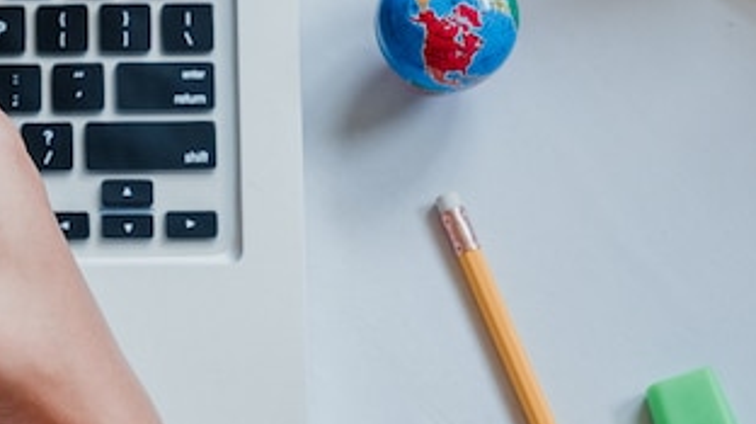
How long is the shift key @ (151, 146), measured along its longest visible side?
1.6 inches
